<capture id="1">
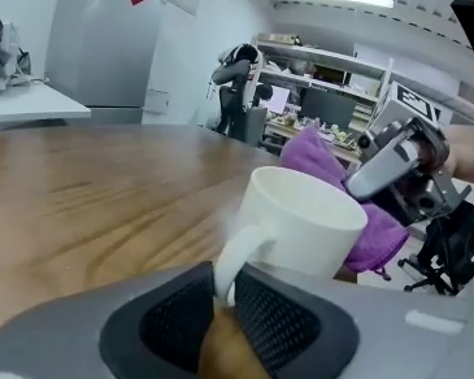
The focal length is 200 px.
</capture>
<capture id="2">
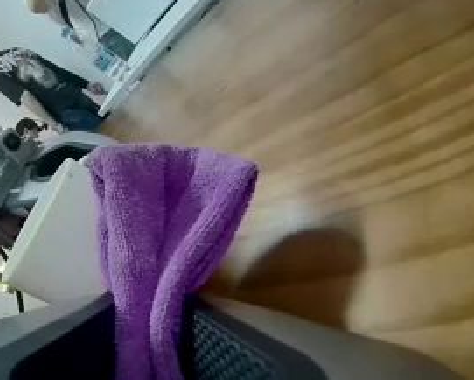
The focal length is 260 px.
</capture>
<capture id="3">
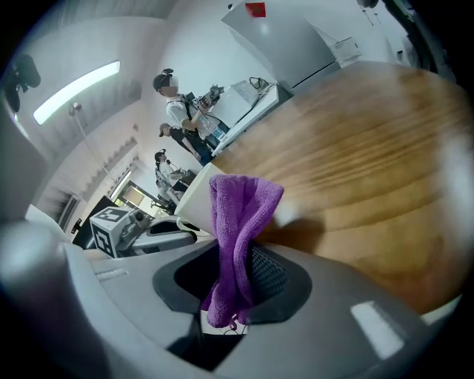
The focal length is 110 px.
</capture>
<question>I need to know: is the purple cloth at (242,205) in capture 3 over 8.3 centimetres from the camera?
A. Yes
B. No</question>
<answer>A</answer>
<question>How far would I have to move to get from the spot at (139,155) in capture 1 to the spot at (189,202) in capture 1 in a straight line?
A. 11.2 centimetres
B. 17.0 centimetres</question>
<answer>B</answer>
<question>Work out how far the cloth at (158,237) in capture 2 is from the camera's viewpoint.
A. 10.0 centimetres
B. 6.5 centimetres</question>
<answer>A</answer>
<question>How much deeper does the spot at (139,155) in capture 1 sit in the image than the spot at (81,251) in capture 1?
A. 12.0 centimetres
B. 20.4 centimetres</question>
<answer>B</answer>
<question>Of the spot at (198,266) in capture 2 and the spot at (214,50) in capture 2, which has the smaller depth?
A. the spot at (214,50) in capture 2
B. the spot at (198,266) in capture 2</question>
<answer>B</answer>
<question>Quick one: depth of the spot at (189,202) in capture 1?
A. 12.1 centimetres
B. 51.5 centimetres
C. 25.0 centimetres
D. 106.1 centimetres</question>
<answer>C</answer>
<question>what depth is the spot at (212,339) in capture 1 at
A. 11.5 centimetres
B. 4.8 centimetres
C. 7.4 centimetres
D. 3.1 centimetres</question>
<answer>A</answer>
